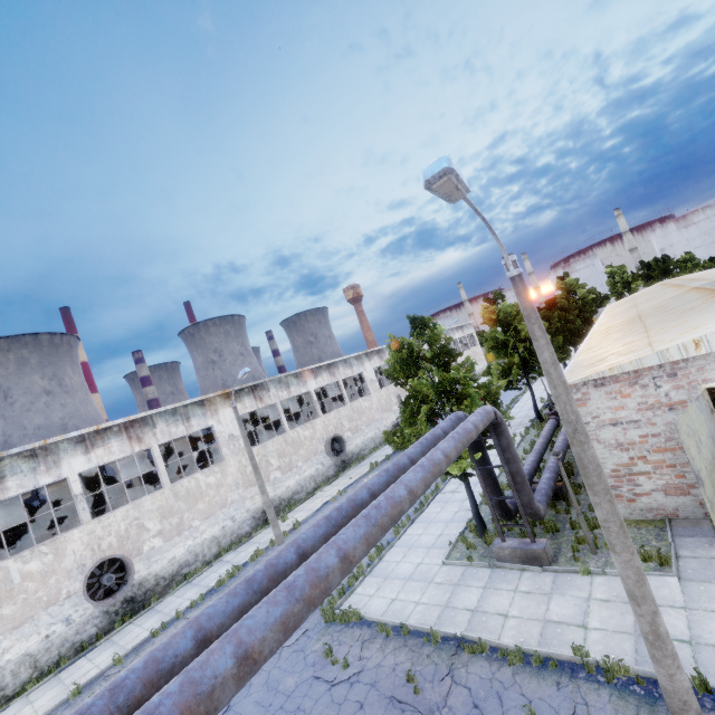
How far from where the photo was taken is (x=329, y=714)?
9047 mm

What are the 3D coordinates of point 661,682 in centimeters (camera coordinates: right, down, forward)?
(554, 590, 650)

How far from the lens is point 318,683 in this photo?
1012cm

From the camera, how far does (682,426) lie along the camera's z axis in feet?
30.1

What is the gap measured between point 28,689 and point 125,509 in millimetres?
7369

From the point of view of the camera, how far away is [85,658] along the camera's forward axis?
16125mm

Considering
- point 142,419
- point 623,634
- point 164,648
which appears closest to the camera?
point 164,648

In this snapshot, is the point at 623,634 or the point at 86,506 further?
the point at 86,506

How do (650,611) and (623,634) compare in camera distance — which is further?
(623,634)

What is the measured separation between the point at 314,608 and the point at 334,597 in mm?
10112

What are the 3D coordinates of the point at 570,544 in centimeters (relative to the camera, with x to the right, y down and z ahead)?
(698, 613, 1172)

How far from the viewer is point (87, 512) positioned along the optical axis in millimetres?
18531

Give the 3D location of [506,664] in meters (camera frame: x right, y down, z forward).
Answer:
(3.62, 7.44, 8.67)

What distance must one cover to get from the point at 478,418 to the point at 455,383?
3.72m

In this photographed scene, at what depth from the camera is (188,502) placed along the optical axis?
22203mm

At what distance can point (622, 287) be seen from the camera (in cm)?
7188

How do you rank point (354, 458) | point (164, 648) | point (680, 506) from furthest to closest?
1. point (354, 458)
2. point (680, 506)
3. point (164, 648)

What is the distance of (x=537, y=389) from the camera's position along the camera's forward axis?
3738cm

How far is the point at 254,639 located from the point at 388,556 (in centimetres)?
1256

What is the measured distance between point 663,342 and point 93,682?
24463mm

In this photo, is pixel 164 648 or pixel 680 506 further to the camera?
pixel 680 506

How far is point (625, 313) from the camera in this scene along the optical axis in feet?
89.5

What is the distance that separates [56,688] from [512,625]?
60.0 ft
